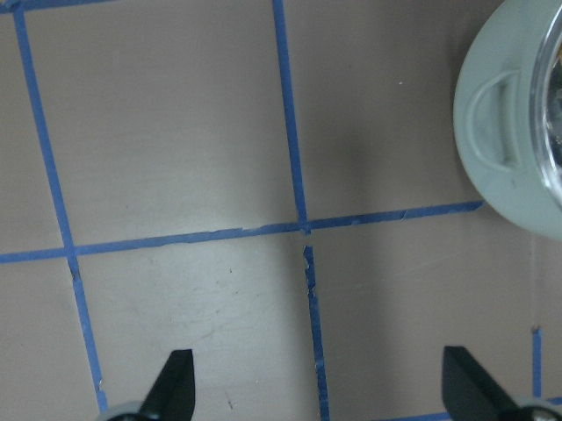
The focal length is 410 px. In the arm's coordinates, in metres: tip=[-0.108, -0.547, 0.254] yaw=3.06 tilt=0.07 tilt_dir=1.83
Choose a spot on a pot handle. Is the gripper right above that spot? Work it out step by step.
Pot handle: pixel (507, 160)
Where the gripper would land: (289, 225)
Error right in the image ≈ 0.174 m
Error up in the image ≈ 0.067 m
Image right, in the arm's axes = (cos(yaw), sin(yaw)) = (cos(3.06), sin(3.06)) = (-0.997, 0.082)
Image up, in the arm's axes = (-sin(yaw), cos(yaw)) = (-0.082, -0.997)
Move = error right × image right + error up × image up = 0.174 × (-0.997, 0.082) + 0.067 × (-0.082, -0.997) = (-0.179, -0.053) m
Goal = tip + move = (-0.108, -0.547) + (-0.179, -0.053) = (-0.287, -0.600) m
Length of the move = √((-0.179)² + (-0.053)²) = 0.187 m
Lined up (within 0.02 m)? 0.187 ≥ 0.02, so no
